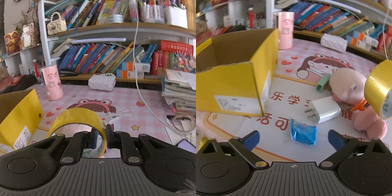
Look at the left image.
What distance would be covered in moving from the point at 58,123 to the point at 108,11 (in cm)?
61.0

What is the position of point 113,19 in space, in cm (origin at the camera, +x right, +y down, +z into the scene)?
(6.8, -36.8, 42.8)

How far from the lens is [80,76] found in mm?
658

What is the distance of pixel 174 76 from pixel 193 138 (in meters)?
0.226

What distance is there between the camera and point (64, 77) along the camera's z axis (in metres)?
0.694

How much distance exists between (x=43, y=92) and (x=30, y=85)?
0.270 m

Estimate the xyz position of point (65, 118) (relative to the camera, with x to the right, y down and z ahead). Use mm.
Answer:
(-39, 25, 130)

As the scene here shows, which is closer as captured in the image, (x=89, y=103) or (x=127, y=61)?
(x=89, y=103)

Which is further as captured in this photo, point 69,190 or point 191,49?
point 191,49

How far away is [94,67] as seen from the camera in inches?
26.07

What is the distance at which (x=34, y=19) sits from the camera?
698 millimetres

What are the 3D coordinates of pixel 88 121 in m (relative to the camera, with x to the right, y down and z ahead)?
(-0.010, 0.027, 0.125)

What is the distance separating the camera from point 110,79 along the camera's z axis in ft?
1.726

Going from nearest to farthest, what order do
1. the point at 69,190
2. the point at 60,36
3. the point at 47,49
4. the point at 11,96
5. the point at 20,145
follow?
1. the point at 69,190
2. the point at 20,145
3. the point at 11,96
4. the point at 47,49
5. the point at 60,36

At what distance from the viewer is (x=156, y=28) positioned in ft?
1.434

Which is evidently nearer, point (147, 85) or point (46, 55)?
point (147, 85)

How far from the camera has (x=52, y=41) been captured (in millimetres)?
650

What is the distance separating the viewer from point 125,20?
1.478 feet

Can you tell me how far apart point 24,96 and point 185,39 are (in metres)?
0.982

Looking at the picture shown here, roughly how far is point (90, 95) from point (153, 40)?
492mm

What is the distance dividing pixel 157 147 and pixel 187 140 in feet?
0.830

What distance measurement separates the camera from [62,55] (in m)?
0.688

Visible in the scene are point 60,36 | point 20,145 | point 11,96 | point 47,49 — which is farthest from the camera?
point 60,36
